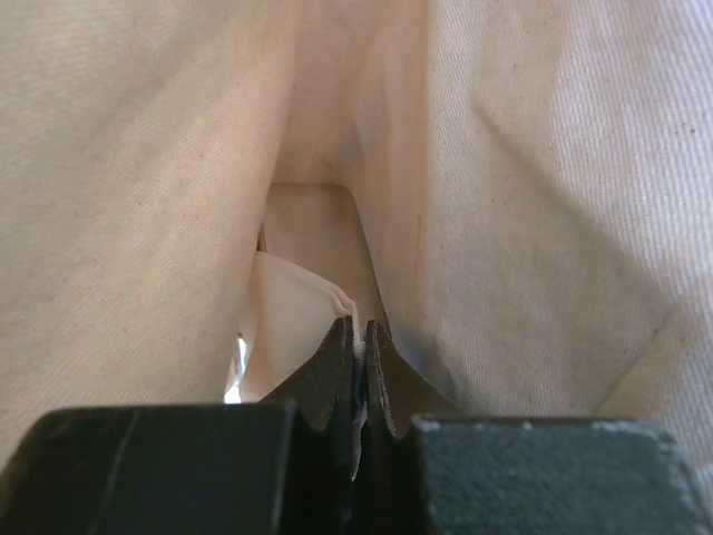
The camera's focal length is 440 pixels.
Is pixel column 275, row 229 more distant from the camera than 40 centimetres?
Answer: No.
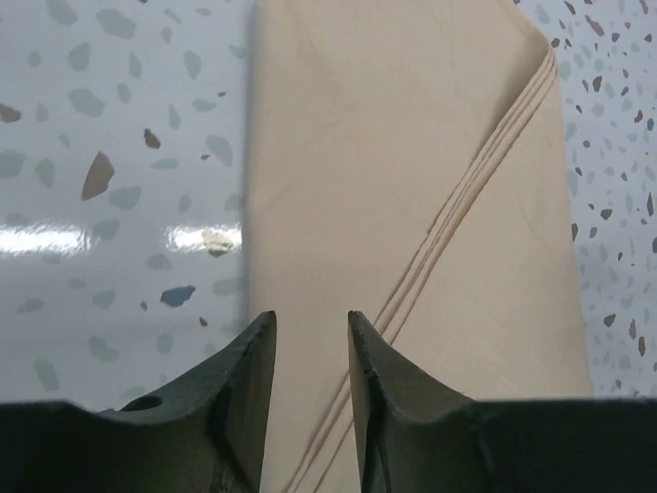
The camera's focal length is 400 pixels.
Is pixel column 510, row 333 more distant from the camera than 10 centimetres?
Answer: Yes.
